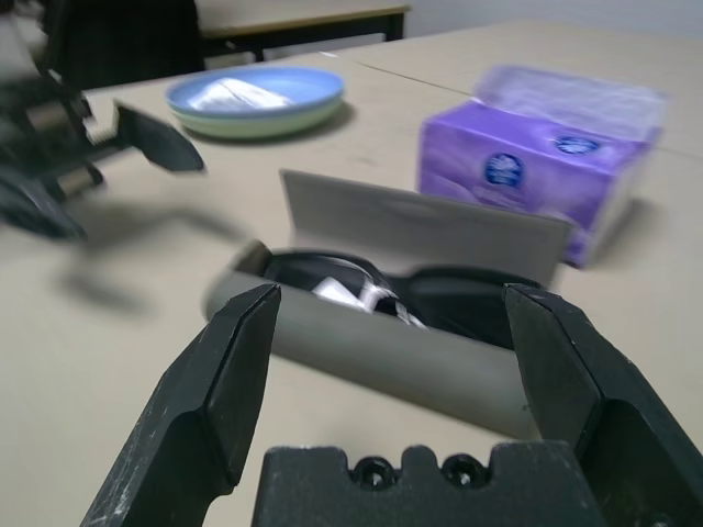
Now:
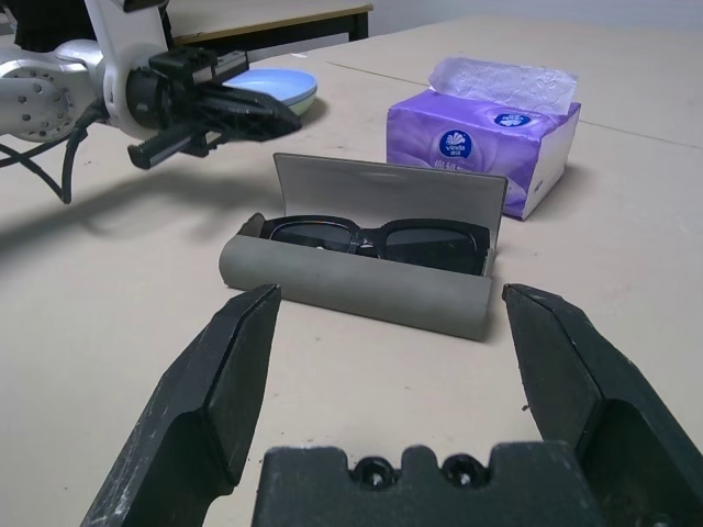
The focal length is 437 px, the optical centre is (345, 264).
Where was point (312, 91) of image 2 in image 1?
[337, 94]
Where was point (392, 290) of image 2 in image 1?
[415, 363]
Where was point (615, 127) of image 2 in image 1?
[687, 154]
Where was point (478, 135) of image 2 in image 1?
[533, 161]
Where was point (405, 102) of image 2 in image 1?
[444, 115]
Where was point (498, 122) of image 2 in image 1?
[559, 147]
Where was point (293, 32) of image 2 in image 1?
[327, 30]
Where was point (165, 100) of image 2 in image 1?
moved
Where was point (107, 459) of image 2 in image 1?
out of view
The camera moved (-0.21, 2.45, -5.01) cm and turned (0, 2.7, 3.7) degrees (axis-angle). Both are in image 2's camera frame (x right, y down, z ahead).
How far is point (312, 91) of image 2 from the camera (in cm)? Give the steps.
Match in image 1: (337, 94)
Lens distortion: small
Corrected for the turn = (337, 94) rotated by (0, -2.7, -3.7) degrees = (305, 95)
Parallax in x = 305 − 312 = -7 px, too small to triangulate
Depth ≈ 49.9 cm
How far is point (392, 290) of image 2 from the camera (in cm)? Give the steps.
Match in image 1: (415, 363)
Lens distortion: small
Corrected for the turn = (415, 363) rotated by (0, -2.7, -3.7) degrees = (400, 358)
Parallax in y = 358 − 290 = 68 px
Pixels from centre = 358 − 264 = 94 px
Depth = (focal length × move down − pixels from centre × move ahead) / parallax = (437 × 2.45 − 94 × (-5.01)) / 68 = (1070.65 − (-470.94)) / 68 = 1541.59 / 68 = 22.7 cm
